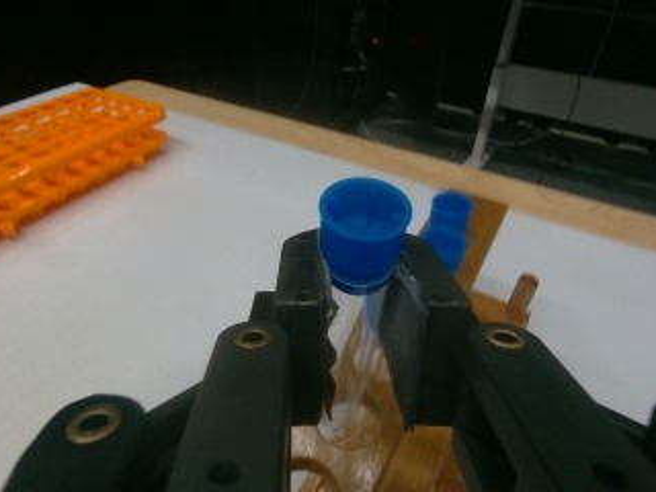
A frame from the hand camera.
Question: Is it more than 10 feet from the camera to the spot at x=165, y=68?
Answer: No.

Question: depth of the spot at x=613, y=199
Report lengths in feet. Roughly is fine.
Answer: 5

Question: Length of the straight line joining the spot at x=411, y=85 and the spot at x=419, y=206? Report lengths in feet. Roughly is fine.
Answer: 5

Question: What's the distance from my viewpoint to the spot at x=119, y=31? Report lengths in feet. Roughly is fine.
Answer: 5

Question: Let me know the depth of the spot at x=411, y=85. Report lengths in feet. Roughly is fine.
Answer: 6

